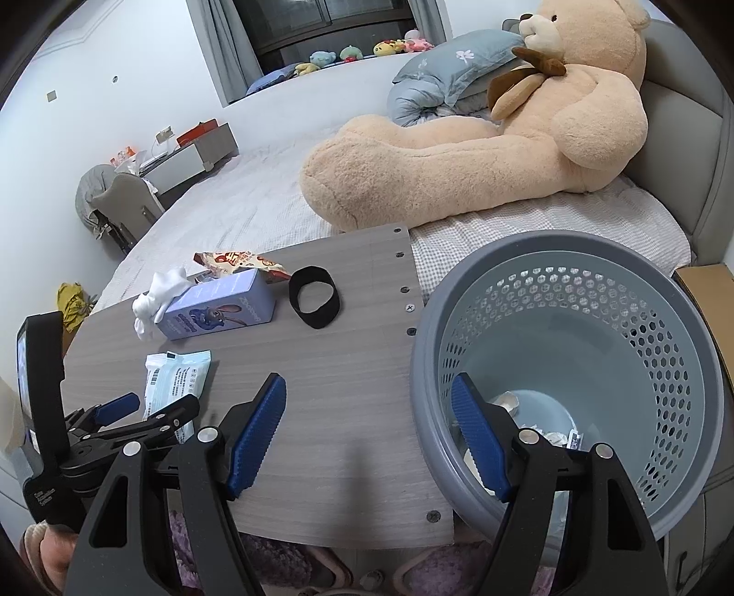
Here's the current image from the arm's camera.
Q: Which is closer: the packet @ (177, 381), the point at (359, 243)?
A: the packet @ (177, 381)
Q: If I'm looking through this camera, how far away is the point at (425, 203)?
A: 42.8 cm
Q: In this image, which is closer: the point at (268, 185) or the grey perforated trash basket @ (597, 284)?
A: the grey perforated trash basket @ (597, 284)
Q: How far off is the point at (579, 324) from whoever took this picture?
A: 25.3 cm
